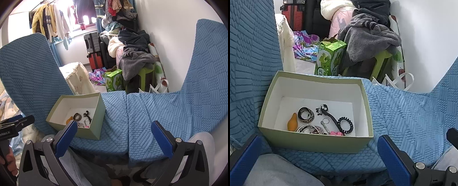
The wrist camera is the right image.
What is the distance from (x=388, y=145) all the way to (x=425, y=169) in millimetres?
37

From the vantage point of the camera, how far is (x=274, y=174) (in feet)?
0.604

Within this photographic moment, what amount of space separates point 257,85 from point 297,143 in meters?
0.155

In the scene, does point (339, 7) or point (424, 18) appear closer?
point (424, 18)

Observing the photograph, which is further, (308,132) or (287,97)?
(287,97)

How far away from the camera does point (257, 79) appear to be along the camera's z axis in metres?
0.259

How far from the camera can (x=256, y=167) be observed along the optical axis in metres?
0.176

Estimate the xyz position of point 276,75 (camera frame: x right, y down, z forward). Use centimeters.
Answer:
(-17.6, -4.9, 33.1)

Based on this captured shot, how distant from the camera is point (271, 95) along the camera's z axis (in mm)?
307

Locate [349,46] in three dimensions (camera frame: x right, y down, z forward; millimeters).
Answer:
(40, -305, 878)

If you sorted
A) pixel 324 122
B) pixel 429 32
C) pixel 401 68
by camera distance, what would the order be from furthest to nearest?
1. pixel 401 68
2. pixel 429 32
3. pixel 324 122

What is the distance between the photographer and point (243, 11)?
0.163m

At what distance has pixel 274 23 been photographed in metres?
0.326

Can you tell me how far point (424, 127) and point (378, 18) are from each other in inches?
28.78

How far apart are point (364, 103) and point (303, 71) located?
91.5cm

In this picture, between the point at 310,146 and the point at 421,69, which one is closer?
the point at 310,146

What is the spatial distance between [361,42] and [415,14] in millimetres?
501

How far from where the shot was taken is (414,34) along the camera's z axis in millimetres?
830

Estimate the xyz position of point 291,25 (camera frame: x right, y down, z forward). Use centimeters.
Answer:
(-57.5, -79.6, 138.0)

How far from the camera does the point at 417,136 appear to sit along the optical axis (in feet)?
1.453

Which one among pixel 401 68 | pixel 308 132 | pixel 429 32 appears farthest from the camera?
pixel 401 68

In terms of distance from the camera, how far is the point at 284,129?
13.46 inches

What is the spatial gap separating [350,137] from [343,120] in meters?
0.147
